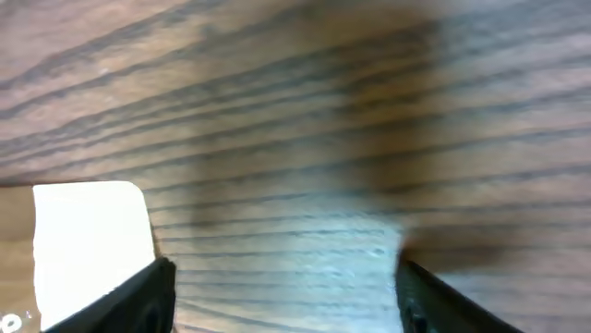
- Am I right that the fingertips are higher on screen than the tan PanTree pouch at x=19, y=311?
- Yes.
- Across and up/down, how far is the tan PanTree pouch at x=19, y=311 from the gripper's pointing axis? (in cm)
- 10.3 centimeters left, then 2.6 centimeters down.
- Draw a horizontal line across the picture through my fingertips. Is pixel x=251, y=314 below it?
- Yes.
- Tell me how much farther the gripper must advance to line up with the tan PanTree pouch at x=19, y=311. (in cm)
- 0.7 centimeters.
